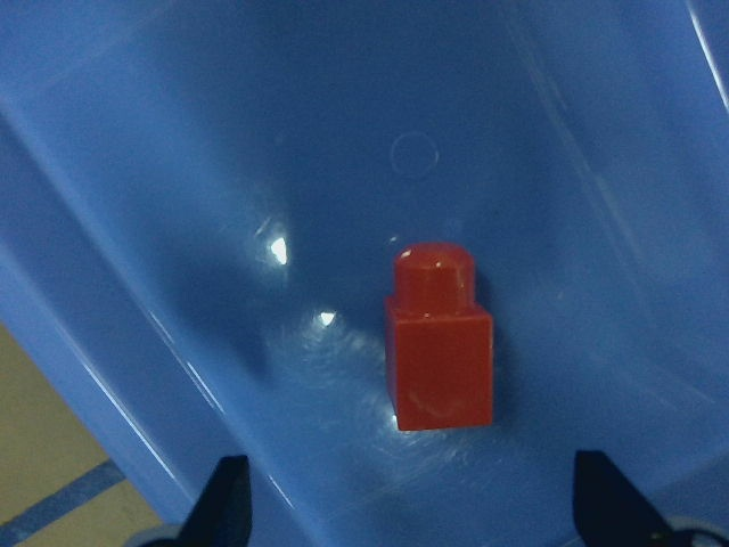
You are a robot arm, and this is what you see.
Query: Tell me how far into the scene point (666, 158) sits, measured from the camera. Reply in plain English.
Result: 0.188 meters or so.
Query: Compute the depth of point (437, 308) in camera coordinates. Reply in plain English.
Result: That's 0.164 meters.
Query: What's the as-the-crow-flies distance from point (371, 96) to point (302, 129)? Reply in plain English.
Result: Approximately 0.025 meters.
